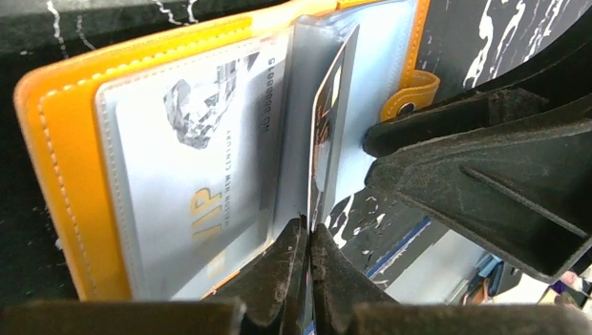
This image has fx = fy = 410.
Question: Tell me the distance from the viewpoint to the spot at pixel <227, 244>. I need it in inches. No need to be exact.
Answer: 6in

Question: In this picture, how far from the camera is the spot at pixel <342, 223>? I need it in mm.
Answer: 235mm

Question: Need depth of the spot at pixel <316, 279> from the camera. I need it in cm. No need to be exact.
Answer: 9cm

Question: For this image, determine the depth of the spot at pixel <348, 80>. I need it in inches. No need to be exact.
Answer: 6in

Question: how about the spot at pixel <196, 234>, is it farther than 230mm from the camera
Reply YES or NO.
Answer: NO

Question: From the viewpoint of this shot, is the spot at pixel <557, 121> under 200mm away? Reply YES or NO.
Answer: YES

